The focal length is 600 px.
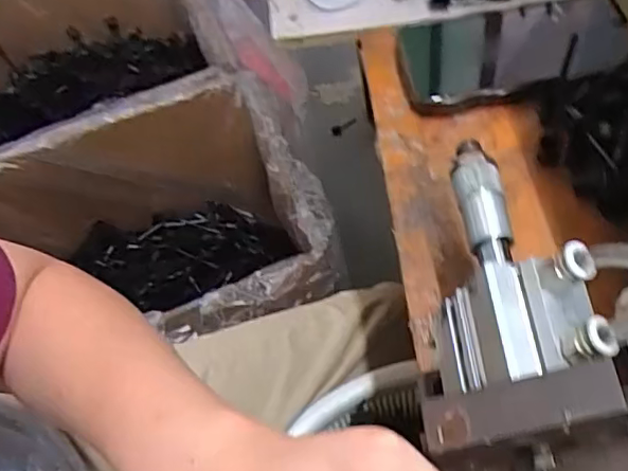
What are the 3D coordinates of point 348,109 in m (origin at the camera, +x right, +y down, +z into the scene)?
(0.084, -0.272, 1.343)

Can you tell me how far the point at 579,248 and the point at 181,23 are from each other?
0.951 m

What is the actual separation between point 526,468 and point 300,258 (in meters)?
0.432

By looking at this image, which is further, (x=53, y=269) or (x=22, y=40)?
(x=22, y=40)

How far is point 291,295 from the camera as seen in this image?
2.187ft

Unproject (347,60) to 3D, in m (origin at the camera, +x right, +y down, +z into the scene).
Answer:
(0.077, -0.355, 1.269)

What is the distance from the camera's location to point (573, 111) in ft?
1.200

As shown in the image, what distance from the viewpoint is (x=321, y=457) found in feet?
0.653

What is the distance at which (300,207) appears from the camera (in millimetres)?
703

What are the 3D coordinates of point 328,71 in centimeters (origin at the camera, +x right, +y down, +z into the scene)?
(4.0, -34.4, 131.8)

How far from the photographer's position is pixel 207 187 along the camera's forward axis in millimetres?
890

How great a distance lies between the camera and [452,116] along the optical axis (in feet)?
1.297

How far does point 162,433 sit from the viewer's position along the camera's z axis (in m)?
0.232

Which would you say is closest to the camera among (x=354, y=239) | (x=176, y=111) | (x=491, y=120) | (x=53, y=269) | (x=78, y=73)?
(x=53, y=269)

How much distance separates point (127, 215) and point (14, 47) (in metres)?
0.358

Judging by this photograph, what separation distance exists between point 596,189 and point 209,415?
0.253 m

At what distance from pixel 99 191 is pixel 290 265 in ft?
1.161

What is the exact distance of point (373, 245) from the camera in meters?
1.217

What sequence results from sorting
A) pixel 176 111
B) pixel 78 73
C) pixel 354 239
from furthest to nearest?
1. pixel 354 239
2. pixel 78 73
3. pixel 176 111

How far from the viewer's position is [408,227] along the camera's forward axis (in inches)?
14.17

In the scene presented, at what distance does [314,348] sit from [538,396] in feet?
1.052

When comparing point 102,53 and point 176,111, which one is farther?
point 102,53

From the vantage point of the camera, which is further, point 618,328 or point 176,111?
point 176,111
